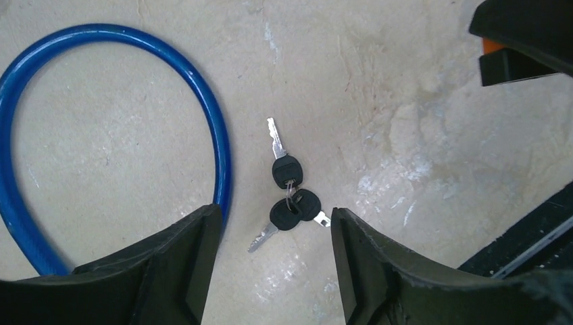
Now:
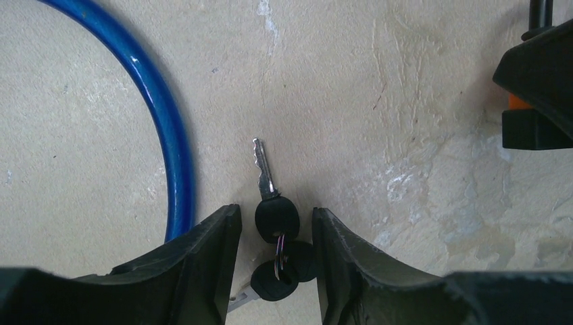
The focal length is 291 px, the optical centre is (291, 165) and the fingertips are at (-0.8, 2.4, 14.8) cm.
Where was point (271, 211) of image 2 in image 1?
[284, 165]
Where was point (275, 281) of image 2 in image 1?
[287, 212]
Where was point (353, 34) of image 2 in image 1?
[325, 45]
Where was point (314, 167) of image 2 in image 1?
[310, 134]
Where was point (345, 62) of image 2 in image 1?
[323, 63]
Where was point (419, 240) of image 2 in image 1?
[391, 180]
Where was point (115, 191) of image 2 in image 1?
[177, 164]
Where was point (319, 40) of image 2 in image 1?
[305, 51]
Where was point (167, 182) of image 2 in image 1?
[214, 151]
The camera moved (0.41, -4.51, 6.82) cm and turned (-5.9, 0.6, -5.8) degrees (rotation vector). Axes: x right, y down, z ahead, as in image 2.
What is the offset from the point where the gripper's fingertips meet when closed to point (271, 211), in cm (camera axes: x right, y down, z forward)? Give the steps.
In image 1: (284, 165)
Lens distortion: small
With the camera's turn undone = (284, 165) rotated by (5.9, -0.6, 5.8) degrees = (282, 134)
Parallax in y = 134 - 211 = -77 px
Pixels from centre = 134 - 165 = -31 px
Depth = (focal length × move down - pixels from centre × move ahead) / parallax = (291 × (-4.51) - (-31) × 6.82) / (-77) = (-1312.41 - (-211.42)) / (-77) = -1100.99 / (-77) = 14.3 cm
Right of the camera = (x - centre x) × depth / focal length = (271 - 291) × 14.3 / 291 = -1.0 cm
Down from the camera = (y - centre y) × depth / focal length = (211 - 165) × 14.3 / 291 = 2.3 cm
Offset = (right, down, depth) - fingertips = (-1.0, 2.3, 14.3) - (-0.8, 2.4, 14.8) = (-0.2, -0.1, -0.5) cm
Between the fingers? yes
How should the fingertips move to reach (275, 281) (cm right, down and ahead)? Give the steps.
In image 1: (287, 212)
Lens distortion: small
With the camera's turn undone = (287, 212) rotated by (5.9, -0.6, 5.8) degrees = (281, 181)
Parallax in y = 181 - 281 = -100 px
Pixels from centre = 181 - 165 = 16 px
Depth = (focal length × move down - pixels from centre × move ahead) / parallax = (291 × (-4.51) - 16 × 6.82) / (-100) = (-1312.41 - 109.12) / (-100) = -1421.53 / (-100) = 14.2 cm
Right of the camera = (x - centre x) × depth / focal length = (275 - 291) × 14.2 / 291 = -0.8 cm
Down from the camera = (y - centre y) × depth / focal length = (281 - 165) × 14.2 / 291 = 5.7 cm
Offset = (right, down, depth) - fingertips = (-0.8, 5.7, 14.2) - (-0.8, 2.4, 14.8) = (0.0, 3.3, -0.6) cm
Between the fingers? maybe
